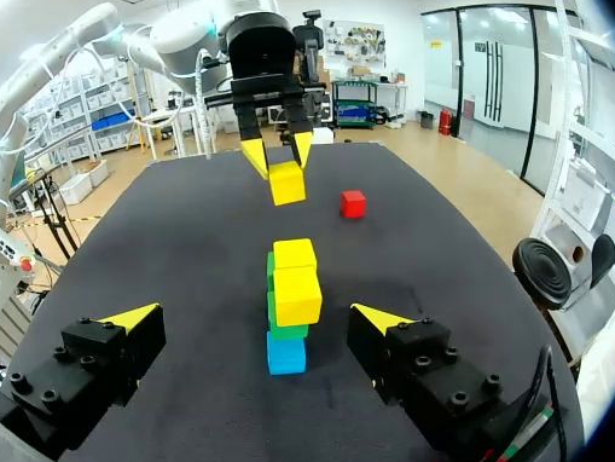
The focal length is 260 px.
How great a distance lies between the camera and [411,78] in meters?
3.964

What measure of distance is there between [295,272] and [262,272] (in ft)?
0.425

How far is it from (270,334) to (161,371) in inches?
4.39

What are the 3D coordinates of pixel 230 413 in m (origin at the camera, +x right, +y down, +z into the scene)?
(-0.055, 0.149, 0.162)

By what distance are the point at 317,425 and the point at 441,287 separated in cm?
20.7

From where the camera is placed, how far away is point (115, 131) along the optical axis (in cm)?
329.3

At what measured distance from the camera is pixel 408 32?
341.6 centimetres

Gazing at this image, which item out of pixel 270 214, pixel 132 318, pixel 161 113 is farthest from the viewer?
pixel 161 113

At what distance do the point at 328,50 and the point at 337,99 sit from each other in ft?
3.130

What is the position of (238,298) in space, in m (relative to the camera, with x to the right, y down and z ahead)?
(-0.073, 0.074, 0.265)

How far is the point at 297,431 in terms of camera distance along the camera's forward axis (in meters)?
0.154

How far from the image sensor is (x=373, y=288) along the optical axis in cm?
27.9

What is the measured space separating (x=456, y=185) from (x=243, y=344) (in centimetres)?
261.6

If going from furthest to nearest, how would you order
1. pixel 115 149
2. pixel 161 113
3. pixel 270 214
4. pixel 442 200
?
1. pixel 115 149
2. pixel 161 113
3. pixel 442 200
4. pixel 270 214

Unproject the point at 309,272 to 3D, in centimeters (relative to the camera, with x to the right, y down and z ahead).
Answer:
(0.2, 2.9, 17.8)

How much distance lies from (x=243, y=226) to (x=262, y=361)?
215mm

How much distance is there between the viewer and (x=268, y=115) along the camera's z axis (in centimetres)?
360.0

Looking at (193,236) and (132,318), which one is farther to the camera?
(193,236)

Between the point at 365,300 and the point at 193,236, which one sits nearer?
the point at 365,300

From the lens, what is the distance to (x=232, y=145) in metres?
3.181

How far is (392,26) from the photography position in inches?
131.47

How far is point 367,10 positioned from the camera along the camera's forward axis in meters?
3.146

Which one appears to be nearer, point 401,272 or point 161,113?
point 401,272
